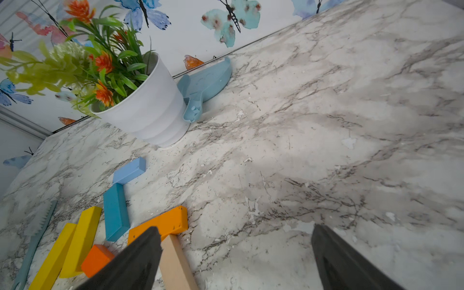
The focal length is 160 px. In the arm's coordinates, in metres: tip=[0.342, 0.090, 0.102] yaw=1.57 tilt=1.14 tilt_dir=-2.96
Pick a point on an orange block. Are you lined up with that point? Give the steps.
Orange block: at (171, 224)
Going straight down, the gripper lands at: (268, 253)
Error right in the picture: about -0.120 m
Error up in the picture: about 0.031 m
Picture right, in the arm's axes = (cos(yaw), sin(yaw)) = (cos(1.57), sin(1.57)) = (0.001, 1.000)
Picture up, in the arm's axes = (-sin(yaw), cos(yaw)) = (-1.000, 0.001)
Move = error right * picture right + error up * picture up = -0.120 * (0.001, 1.000) + 0.031 * (-1.000, 0.001) = (-0.031, -0.120) m
New position = tip + move = (0.342, 0.090) + (-0.031, -0.120) = (0.311, -0.030) m
Length of the move = sqrt((-0.031)^2 + (-0.120)^2) = 0.124 m
Lined up (within 0.02 m)? 0.124 >= 0.02, so no
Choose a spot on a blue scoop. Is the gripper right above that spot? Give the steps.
Blue scoop: at (210, 86)
Going straight down, the gripper lands at: (268, 253)
Error right in the picture: about -0.078 m
Error up in the picture: about 0.262 m
Picture right, in the arm's axes = (cos(yaw), sin(yaw)) = (cos(1.57), sin(1.57)) = (0.001, 1.000)
Picture up, in the arm's axes = (-sin(yaw), cos(yaw)) = (-1.000, 0.001)
Move = error right * picture right + error up * picture up = -0.078 * (0.001, 1.000) + 0.262 * (-1.000, 0.001) = (-0.262, -0.078) m
New position = tip + move = (0.342, 0.090) + (-0.262, -0.078) = (0.080, 0.012) m
Length of the move = sqrt((-0.262)^2 + (-0.078)^2) = 0.273 m
Lined up (within 0.02 m)? 0.273 >= 0.02, so no
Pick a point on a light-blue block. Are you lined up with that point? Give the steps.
Light-blue block: at (133, 169)
Going straight down, the gripper lands at: (268, 253)
Error right in the picture: about -0.232 m
Error up in the picture: about 0.124 m
Picture right, in the arm's axes = (cos(yaw), sin(yaw)) = (cos(1.57), sin(1.57)) = (0.001, 1.000)
Picture up, in the arm's axes = (-sin(yaw), cos(yaw)) = (-1.000, 0.001)
Move = error right * picture right + error up * picture up = -0.232 * (0.001, 1.000) + 0.124 * (-1.000, 0.001) = (-0.124, -0.232) m
New position = tip + move = (0.342, 0.090) + (-0.124, -0.232) = (0.218, -0.142) m
Length of the move = sqrt((-0.124)^2 + (-0.232)^2) = 0.263 m
Lined up (within 0.02 m)? 0.263 >= 0.02, so no
